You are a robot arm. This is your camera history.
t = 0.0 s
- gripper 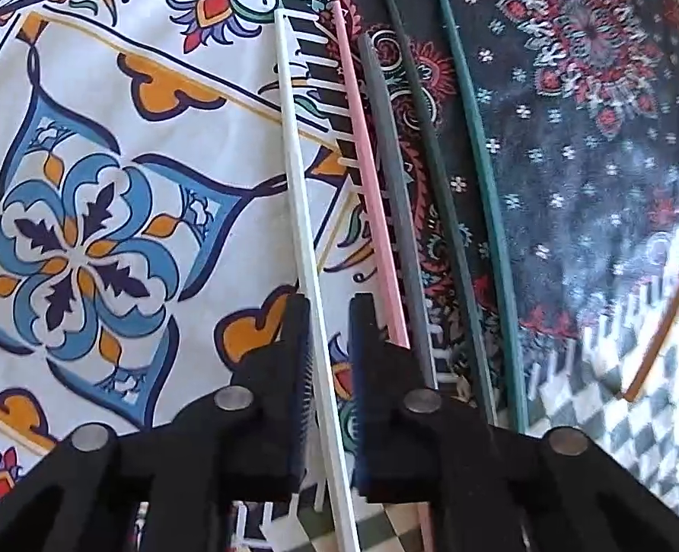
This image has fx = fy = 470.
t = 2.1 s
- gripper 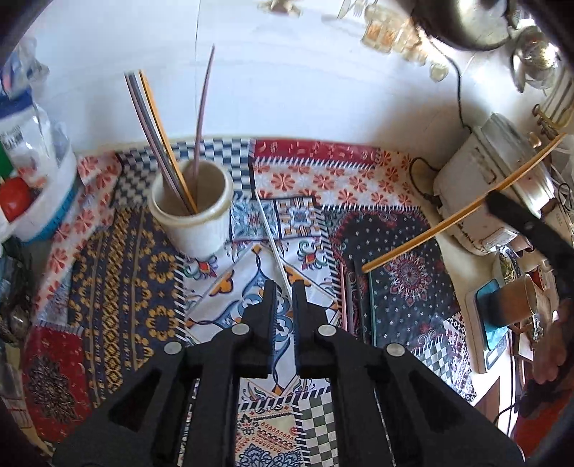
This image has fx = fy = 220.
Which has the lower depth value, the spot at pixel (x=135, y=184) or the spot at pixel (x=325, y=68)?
the spot at pixel (x=325, y=68)
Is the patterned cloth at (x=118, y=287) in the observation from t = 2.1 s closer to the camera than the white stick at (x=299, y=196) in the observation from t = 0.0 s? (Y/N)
N
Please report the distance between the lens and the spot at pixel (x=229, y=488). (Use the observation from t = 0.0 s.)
7.2 cm
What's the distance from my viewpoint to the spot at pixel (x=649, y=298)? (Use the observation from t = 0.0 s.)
18.8 cm
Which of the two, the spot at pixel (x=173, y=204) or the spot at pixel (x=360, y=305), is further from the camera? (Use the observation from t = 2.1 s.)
the spot at pixel (x=360, y=305)
